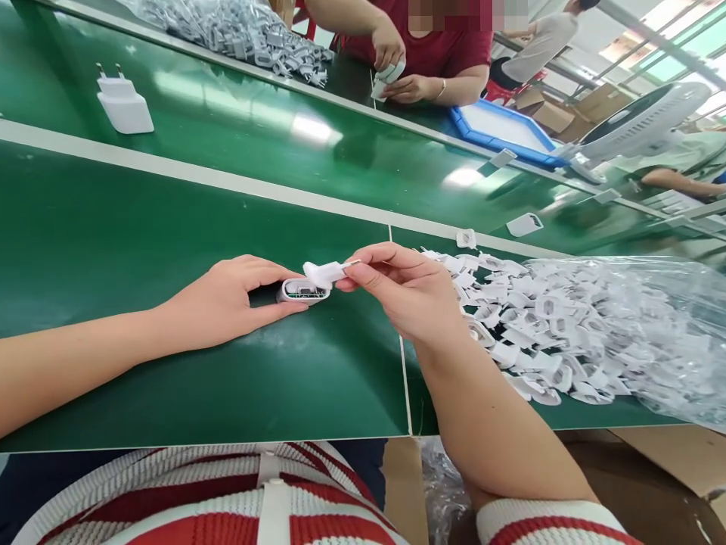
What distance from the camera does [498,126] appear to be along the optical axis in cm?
85.4

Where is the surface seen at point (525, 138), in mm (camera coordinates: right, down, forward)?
(520, -585, 915)

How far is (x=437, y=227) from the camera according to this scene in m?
0.458

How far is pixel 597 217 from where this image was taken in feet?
6.105

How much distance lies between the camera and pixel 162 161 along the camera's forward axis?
0.261m

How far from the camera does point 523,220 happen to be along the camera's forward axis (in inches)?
22.09

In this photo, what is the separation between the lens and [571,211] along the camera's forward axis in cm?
175.7

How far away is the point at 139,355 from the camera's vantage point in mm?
148

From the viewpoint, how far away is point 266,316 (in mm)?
205

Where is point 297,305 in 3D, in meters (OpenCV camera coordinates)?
(-0.067, 0.044, 0.234)

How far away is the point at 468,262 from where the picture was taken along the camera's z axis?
16.25 inches

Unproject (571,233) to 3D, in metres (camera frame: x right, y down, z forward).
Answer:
(1.374, -0.345, 1.935)
